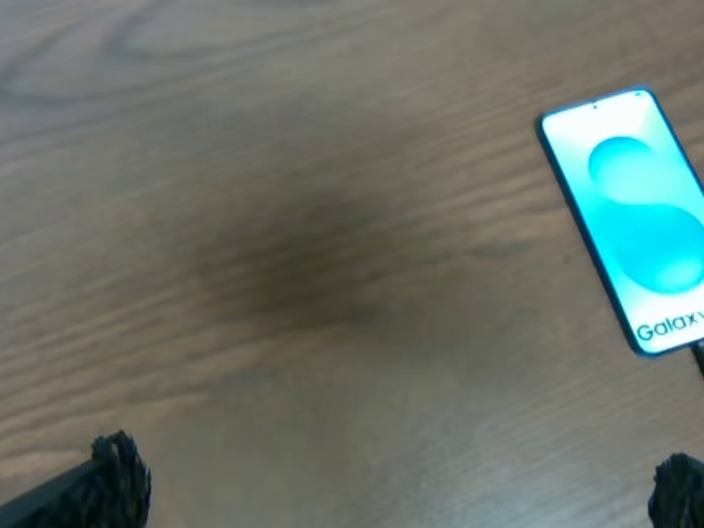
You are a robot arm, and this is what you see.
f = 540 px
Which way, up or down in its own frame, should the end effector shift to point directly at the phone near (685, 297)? down
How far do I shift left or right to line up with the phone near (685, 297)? right 15.6 cm
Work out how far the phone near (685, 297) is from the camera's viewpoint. around 29.3 cm
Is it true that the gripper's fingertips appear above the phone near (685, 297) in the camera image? no
